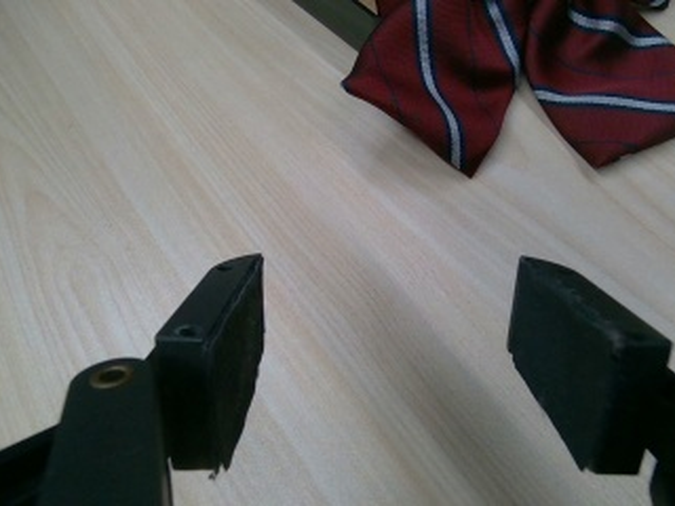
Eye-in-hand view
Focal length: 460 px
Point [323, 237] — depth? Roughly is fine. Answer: The camera is 0.18 m from point [323, 237].
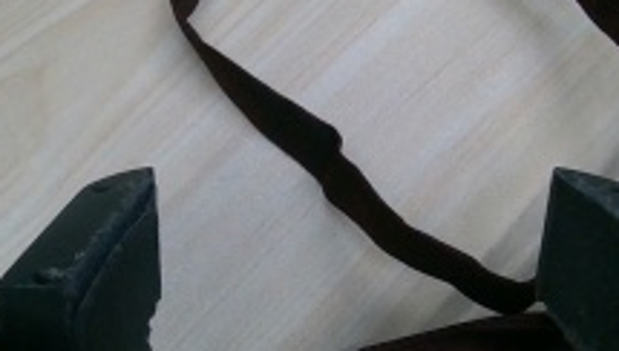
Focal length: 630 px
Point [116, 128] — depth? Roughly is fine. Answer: The camera is 0.17 m from point [116, 128].
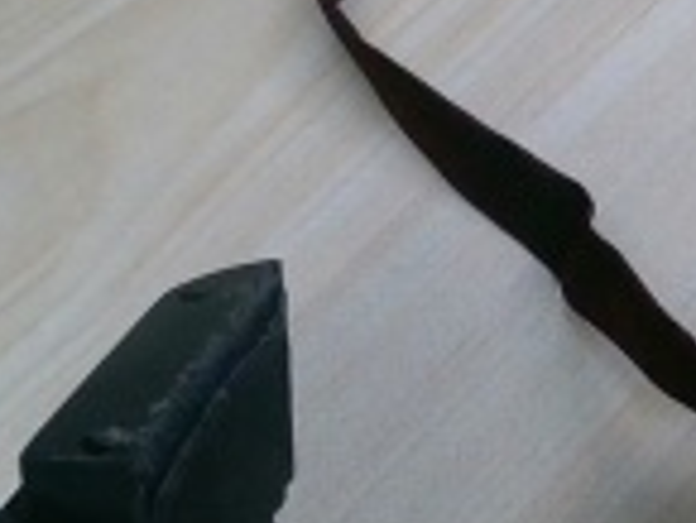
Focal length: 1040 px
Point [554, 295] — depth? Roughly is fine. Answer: The camera is 0.16 m from point [554, 295].
